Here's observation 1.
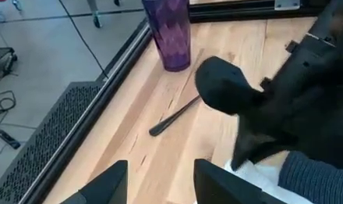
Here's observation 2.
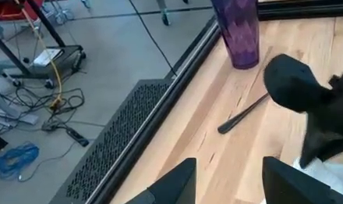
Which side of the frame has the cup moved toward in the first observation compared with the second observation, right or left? left
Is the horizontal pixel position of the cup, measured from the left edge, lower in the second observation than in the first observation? no
